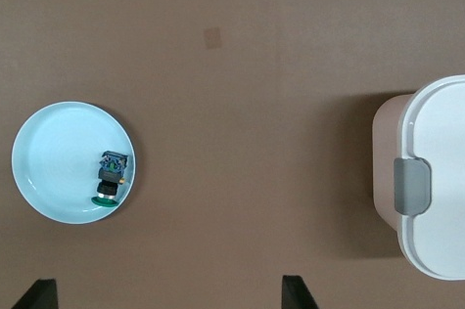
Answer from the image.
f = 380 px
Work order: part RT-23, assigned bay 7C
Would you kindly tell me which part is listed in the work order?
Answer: RT-23
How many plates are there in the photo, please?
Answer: One plate
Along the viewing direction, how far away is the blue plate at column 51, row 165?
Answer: 57.6 cm
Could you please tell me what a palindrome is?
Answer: A palindrome is a word or phrase that reads the same forwards and backwards, such as "level".
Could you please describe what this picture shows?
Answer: Seen from above, a brown surface holds a light blue plate with a small dark figure-like object on it, a pale pink container with a white lid and grey latch, and two dark gripper tips at the bottom edge.
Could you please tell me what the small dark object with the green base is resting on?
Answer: It is resting on the light blue plate.
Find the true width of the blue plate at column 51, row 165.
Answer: 18.6 cm
